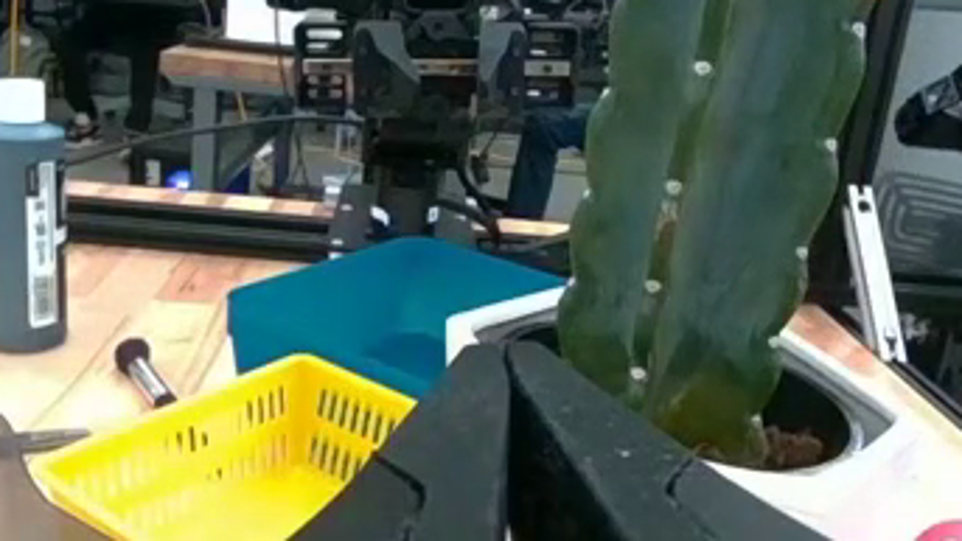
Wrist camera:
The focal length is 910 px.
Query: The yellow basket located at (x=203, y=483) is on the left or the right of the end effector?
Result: left
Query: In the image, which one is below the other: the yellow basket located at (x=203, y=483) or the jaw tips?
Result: the yellow basket located at (x=203, y=483)
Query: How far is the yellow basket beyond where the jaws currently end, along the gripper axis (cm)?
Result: 25 centimeters
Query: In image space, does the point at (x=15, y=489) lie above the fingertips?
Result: no
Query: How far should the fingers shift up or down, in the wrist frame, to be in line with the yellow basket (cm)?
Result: down 19 centimeters
